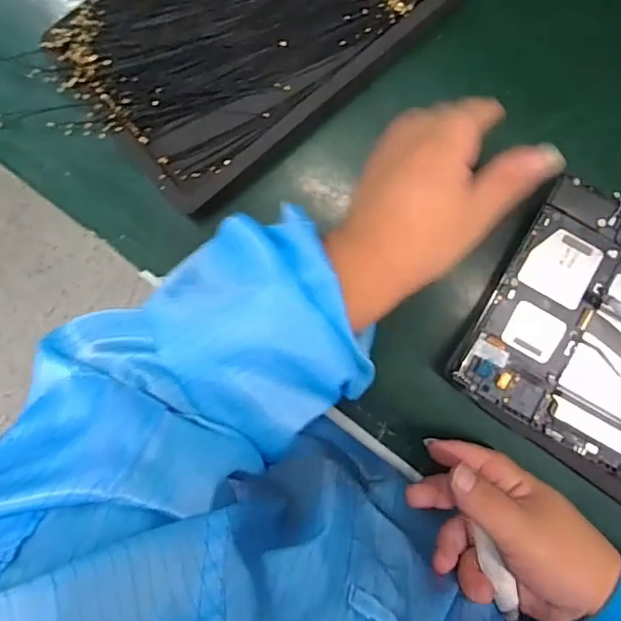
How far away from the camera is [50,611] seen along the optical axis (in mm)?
184

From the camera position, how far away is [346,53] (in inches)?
13.57

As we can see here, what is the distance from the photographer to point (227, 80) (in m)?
0.36

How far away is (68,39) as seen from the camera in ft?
1.20

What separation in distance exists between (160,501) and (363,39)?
0.29 metres

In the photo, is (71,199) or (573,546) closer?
(573,546)

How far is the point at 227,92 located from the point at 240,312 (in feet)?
0.60

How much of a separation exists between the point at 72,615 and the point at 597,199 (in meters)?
0.32

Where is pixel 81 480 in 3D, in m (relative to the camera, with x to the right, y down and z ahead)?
(-0.079, 0.059, 0.222)

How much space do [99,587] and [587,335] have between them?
0.28 m

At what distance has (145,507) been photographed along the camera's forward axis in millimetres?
227

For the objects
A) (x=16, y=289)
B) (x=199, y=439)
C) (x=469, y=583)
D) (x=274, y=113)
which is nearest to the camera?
(x=199, y=439)

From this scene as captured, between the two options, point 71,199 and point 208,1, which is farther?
point 71,199

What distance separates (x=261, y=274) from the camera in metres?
0.26

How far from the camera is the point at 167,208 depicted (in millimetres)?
374

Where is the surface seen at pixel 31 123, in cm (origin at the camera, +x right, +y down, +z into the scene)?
(-18.2, -13.0, 39.2)

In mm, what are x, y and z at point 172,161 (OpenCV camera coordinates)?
(-87, -101, 369)

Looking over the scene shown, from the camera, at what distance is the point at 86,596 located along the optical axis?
190mm

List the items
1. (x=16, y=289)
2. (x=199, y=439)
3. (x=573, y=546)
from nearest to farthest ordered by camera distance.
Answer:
(x=199, y=439) < (x=573, y=546) < (x=16, y=289)

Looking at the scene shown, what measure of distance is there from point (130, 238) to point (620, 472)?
35.0 cm

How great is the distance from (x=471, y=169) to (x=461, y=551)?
0.745 ft

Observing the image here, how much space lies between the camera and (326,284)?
0.26 meters

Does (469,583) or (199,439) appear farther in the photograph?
(469,583)
